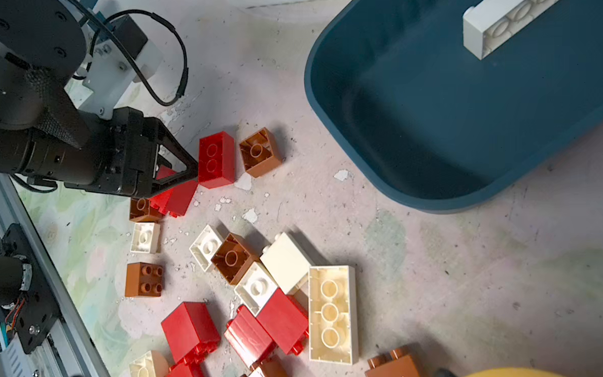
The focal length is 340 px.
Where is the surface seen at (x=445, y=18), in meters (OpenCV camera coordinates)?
(0.115, -0.130, 0.303)

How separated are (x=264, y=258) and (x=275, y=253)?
0.037ft

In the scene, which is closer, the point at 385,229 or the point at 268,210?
the point at 385,229

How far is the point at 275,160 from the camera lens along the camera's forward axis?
0.318 meters

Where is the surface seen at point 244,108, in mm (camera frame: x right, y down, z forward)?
(-64, -80, 368)

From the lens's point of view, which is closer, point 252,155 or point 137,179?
point 137,179

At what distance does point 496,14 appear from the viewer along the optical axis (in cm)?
25.8

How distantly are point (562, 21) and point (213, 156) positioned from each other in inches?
11.40

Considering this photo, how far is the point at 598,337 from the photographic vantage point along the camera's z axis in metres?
0.221

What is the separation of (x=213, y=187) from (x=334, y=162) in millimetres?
130

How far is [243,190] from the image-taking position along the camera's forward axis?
0.340 meters

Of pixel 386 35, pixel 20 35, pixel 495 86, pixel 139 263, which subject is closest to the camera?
pixel 20 35

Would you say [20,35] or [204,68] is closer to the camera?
[20,35]

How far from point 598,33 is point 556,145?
0.123 meters

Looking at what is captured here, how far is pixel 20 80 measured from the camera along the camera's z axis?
0.167m

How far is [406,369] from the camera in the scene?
0.220 m

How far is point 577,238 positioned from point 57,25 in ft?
1.085

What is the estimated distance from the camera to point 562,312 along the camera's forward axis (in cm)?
22.9

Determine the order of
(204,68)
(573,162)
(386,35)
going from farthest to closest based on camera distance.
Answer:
1. (204,68)
2. (386,35)
3. (573,162)

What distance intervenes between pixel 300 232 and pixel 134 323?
21.1cm

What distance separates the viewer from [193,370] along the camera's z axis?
29.3 centimetres

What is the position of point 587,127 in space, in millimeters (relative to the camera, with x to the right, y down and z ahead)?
(139, -28, 192)

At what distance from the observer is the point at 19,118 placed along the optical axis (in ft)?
0.590
